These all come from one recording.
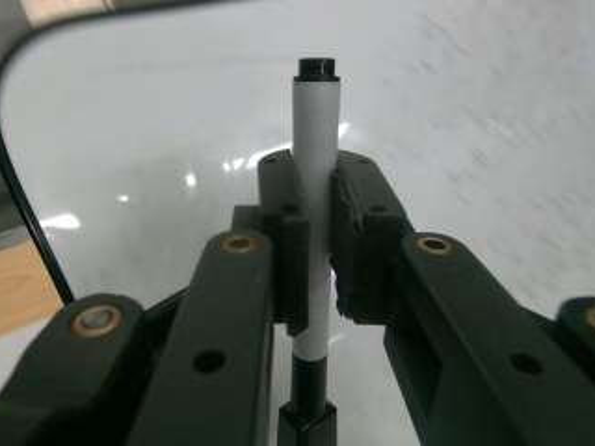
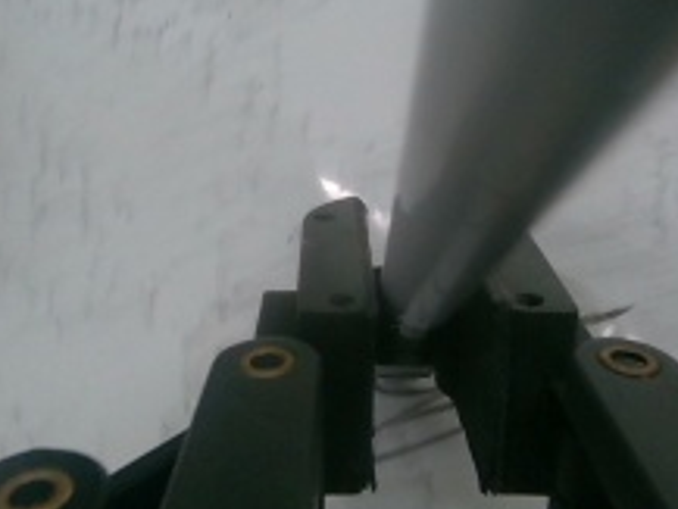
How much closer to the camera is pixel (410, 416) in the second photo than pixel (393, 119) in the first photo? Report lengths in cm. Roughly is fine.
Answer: 7 cm.
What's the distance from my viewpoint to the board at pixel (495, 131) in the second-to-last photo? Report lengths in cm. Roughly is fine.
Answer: 20 cm.
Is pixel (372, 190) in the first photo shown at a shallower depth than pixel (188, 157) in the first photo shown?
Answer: Yes.
